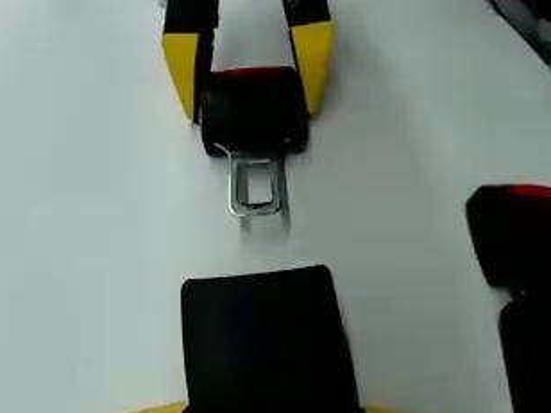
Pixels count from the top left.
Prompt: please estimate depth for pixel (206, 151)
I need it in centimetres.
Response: 17.9 centimetres

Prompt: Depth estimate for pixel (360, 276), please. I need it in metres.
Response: 0.151 metres

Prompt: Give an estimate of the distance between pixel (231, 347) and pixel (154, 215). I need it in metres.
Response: 0.085 metres

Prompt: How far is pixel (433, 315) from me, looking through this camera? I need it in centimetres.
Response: 14.1 centimetres

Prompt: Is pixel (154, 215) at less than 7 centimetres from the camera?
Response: no

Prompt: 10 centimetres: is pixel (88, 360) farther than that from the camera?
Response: yes

